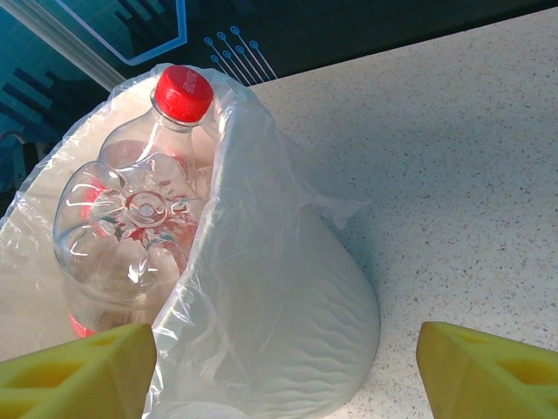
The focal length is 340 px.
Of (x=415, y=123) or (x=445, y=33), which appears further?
(x=445, y=33)

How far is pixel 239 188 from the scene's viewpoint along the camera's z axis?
0.15 metres

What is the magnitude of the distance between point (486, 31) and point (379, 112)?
0.18 metres

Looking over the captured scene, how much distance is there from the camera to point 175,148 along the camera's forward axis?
0.664 ft

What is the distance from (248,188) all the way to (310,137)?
1.465 feet

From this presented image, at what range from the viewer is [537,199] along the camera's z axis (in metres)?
0.35

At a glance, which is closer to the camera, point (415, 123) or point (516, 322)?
point (516, 322)

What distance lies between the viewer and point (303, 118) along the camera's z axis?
24.03 inches

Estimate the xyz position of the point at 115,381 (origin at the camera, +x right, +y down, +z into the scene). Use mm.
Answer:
(-36, 36, 73)

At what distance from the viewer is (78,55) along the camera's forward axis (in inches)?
31.42

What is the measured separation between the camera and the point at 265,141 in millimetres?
170

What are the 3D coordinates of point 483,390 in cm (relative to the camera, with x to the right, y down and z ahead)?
(3.9, 3.4, 6.5)

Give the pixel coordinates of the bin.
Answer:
(288,288)

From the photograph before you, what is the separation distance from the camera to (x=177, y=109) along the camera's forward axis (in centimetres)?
18.9

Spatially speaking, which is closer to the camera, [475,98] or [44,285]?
[44,285]

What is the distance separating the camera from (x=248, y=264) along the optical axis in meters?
0.15

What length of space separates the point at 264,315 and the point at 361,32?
556 millimetres

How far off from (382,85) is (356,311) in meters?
0.39
